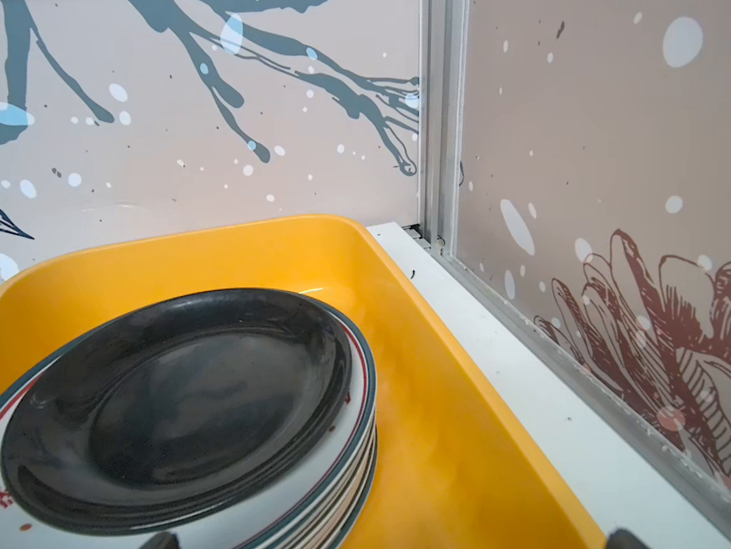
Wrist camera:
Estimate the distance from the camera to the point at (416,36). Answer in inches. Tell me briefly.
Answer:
Somewhere near 18.6 in.
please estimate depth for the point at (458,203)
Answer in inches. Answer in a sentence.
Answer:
It's roughly 20.6 in from the lens.
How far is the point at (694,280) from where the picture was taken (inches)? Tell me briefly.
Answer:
Around 9.8 in.
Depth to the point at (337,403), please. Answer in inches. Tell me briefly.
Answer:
Approximately 7.7 in.
